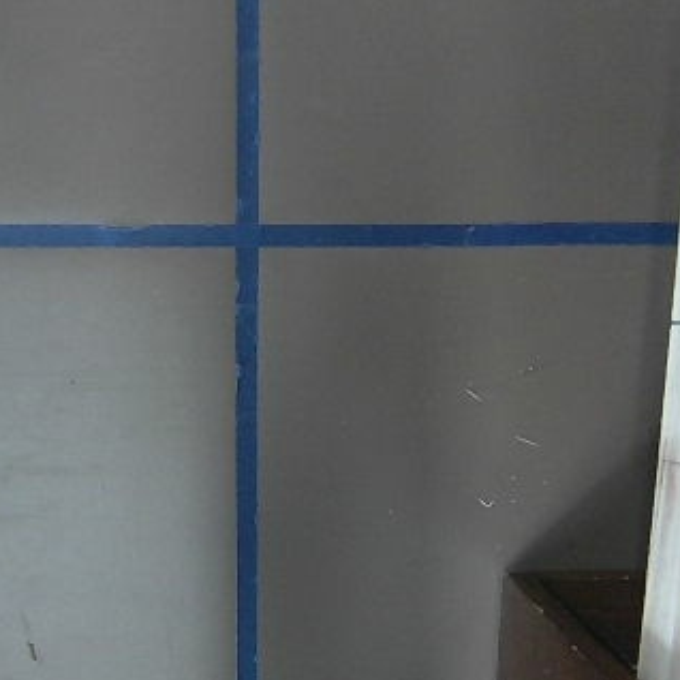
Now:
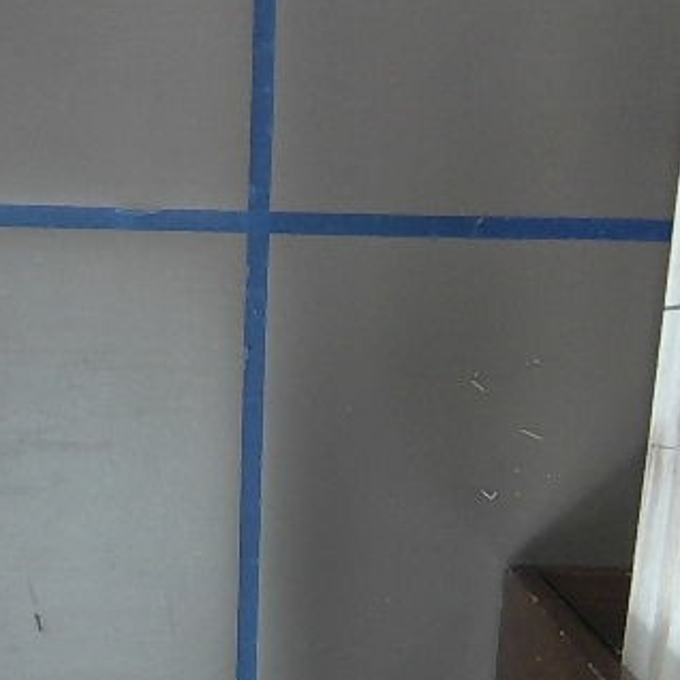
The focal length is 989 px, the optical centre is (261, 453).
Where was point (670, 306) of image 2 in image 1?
[678, 321]
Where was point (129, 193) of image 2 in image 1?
[112, 209]
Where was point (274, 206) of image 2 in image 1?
[263, 219]
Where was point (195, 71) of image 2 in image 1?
[177, 81]
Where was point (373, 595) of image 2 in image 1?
[373, 609]
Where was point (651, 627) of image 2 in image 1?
[669, 644]
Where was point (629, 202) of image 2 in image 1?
[620, 206]
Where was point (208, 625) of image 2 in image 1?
[207, 646]
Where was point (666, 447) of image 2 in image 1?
[679, 464]
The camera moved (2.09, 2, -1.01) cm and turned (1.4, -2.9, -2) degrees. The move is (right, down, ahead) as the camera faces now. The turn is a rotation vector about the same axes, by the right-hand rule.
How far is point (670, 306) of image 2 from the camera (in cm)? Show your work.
Same point in image 1: (678, 321)
Lens distortion: small
Without the rotation = (678, 321) rotated by (-1.4, 2.9, 2) degrees = (741, 359)
Shift in x = 741 - 670 = 71 px
Pixels from centre = 741 - 261 = 480 px
Depth = (focal length * move right - pixels from centre * move ahead) / shift = (989 * 2.09 - 480 * (-1.01)) / 71 = (2067.01 - (-484.8)) / 71 = 2551.81 / 71 = 35.9 cm
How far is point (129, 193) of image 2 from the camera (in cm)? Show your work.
Same point in image 1: (112, 209)
Lens distortion: small
Without the rotation = (112, 209) rotated by (-1.4, 2.9, 2) degrees = (172, 232)
Shift in x = 172 - 129 = 43 px
Pixels from centre = 172 - 261 = -89 px
Depth = (focal length * move right - pixels from centre * move ahead) / shift = (989 * 2.09 - (-89) * (-1.01)) / 43 = (2067.01 - 89.89) / 43 = 1977.12 / 43 = 46.0 cm
